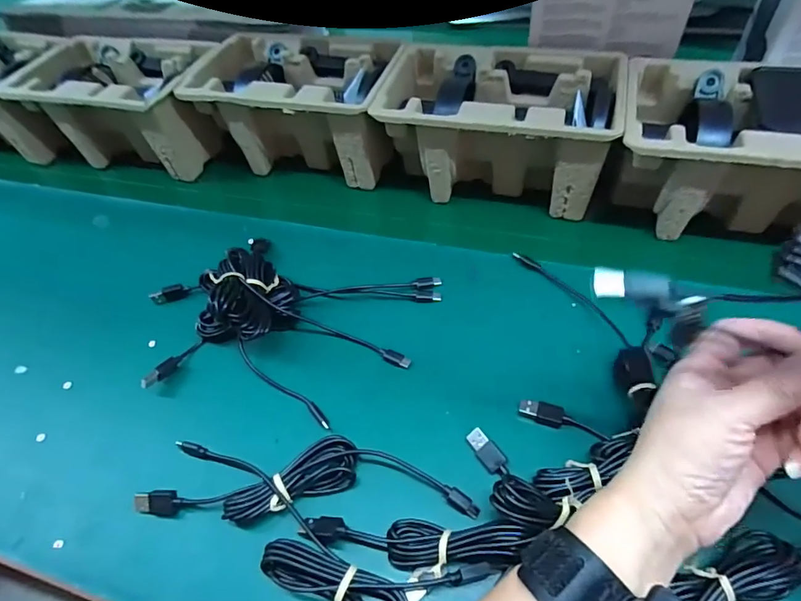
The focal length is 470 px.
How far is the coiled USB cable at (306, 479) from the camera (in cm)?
32.6
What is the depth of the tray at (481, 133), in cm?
49.1
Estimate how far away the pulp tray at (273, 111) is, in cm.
54.8
